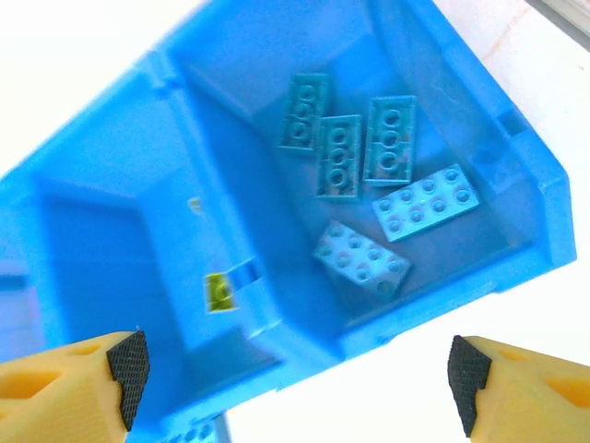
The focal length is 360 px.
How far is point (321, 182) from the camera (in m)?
0.286
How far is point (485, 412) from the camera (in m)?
0.078
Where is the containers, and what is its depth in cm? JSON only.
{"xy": [515, 152], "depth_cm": 15.8}
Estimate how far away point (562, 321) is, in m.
0.229
